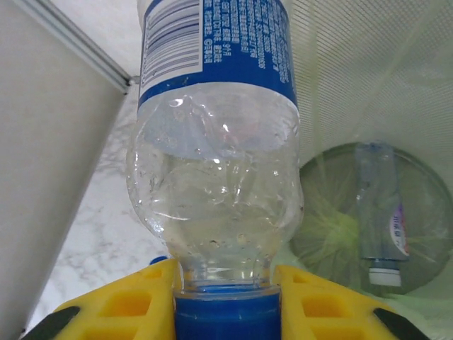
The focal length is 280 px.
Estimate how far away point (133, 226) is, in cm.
56.3
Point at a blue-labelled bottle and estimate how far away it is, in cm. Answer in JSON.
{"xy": [214, 183], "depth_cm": 8.2}
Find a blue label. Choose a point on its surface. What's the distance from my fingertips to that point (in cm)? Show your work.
Where the fingertips would meet: pixel (228, 279), depth ≈ 9.3 cm
Blue label: pixel (199, 40), depth ≈ 9.0 cm
Ahead = object depth - fingertip depth = 9.0 - 9.3 = -0.3 cm
Right of the fingertips ≈ -0.9 cm
Down from the fingertips ≈ -7.9 cm
Distance = sqrt(ahead^2 + right^2 + down^2) = sqrt((-0.3)^2 + (-0.9)^2 + (-7.9)^2) = 8.0 cm
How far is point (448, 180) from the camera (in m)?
0.350
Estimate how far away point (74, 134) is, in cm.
70.6
